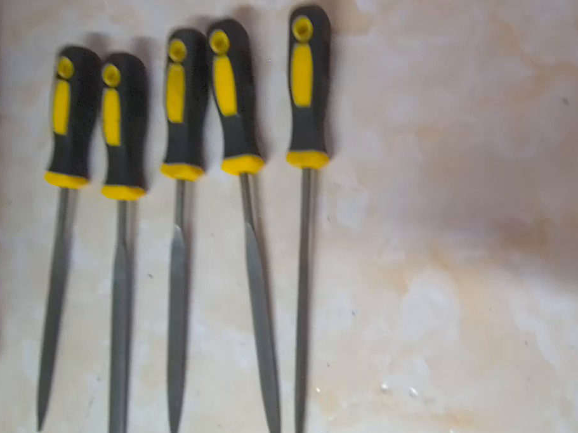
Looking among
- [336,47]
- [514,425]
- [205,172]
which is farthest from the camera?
[205,172]

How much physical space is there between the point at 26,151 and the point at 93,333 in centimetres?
9.5

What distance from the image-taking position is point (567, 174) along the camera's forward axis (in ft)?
0.474

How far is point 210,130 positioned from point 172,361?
0.332 feet

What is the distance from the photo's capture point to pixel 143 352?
0.218 m

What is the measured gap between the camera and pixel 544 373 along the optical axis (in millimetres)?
143

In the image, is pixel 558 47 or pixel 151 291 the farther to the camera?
pixel 151 291

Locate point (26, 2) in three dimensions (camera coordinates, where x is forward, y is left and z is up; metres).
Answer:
(0.261, 0.129, 0.101)

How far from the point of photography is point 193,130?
20.5cm

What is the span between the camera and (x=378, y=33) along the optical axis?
18.0 centimetres

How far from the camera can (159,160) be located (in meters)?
0.222

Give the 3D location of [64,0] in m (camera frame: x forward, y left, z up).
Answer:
(0.252, 0.108, 0.100)

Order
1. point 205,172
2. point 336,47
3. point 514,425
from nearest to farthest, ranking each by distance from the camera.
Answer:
point 514,425 → point 336,47 → point 205,172

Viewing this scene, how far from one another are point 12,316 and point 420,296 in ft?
0.693

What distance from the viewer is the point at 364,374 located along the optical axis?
0.172m

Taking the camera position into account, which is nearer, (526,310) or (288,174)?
(526,310)

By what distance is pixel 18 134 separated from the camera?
258 millimetres

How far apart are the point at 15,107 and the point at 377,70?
0.631ft

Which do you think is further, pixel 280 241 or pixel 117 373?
pixel 117 373

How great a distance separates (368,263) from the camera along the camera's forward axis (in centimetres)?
17.5

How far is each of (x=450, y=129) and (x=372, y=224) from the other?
4.8 cm

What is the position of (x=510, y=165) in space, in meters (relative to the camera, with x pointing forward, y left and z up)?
(0.153, -0.086, 0.019)

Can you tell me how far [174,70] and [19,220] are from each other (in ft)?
0.387
